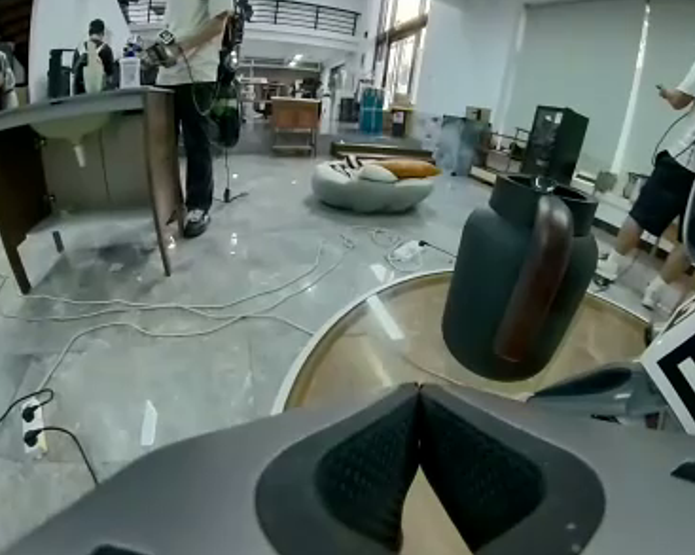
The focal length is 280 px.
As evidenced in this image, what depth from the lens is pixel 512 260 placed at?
200 millimetres

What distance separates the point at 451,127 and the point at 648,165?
2.45 meters

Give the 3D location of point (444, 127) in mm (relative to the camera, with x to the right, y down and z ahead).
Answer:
(1280, -2092, 3500)

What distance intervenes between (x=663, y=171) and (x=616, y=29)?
231.0cm

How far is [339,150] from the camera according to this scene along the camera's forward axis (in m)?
3.64

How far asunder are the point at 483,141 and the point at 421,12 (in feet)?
10.54

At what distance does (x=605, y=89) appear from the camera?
1.80 metres

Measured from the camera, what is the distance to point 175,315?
102.5 cm

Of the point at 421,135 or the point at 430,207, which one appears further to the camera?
the point at 421,135

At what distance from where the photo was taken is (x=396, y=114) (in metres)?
4.72

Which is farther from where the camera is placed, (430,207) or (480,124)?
(480,124)

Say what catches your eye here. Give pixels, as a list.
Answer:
- teapot (517,273)

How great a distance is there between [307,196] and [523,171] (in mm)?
2129

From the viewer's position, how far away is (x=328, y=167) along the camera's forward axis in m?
1.98

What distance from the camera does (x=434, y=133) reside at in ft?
12.69

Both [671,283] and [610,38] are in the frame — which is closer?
[671,283]

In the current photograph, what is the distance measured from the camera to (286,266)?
134.0 centimetres

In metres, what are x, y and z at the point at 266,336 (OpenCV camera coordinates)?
(-0.273, 0.195, 0.969)
